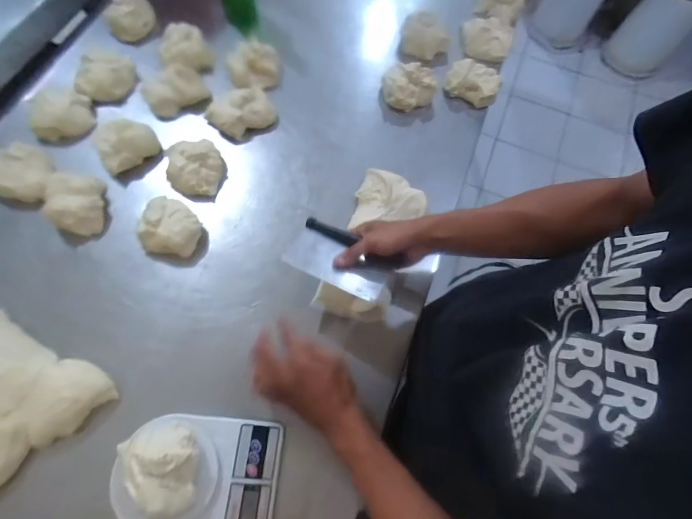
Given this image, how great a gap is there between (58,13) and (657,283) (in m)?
1.09

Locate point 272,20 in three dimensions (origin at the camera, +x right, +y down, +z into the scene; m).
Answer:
(-0.173, -0.558, 0.876)

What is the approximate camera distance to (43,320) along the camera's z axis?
579mm

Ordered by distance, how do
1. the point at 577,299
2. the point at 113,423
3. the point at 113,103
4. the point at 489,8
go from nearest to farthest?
1. the point at 577,299
2. the point at 113,423
3. the point at 113,103
4. the point at 489,8

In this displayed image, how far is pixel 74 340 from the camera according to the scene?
57.5 cm

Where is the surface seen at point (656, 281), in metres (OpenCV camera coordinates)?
(0.195, 0.014, 0.235)

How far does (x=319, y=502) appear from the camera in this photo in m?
0.51

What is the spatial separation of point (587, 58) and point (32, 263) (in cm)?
260.2

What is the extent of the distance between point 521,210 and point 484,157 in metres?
1.61

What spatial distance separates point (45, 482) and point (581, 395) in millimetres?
654

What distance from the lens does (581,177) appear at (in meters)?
2.15

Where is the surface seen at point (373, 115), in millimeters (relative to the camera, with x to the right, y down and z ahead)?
(57, -300, 779)

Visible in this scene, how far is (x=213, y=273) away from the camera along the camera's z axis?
635mm

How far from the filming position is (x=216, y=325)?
60.6cm

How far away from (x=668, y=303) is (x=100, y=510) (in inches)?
26.10

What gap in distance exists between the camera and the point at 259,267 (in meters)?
0.65

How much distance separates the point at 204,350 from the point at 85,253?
0.27m

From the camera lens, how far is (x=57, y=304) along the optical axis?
0.59m

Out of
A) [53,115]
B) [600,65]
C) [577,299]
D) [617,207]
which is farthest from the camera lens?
[600,65]

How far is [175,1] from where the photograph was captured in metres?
1.03

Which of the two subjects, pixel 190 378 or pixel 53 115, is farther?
pixel 53 115

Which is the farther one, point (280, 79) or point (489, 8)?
point (489, 8)

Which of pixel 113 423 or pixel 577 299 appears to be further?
pixel 113 423
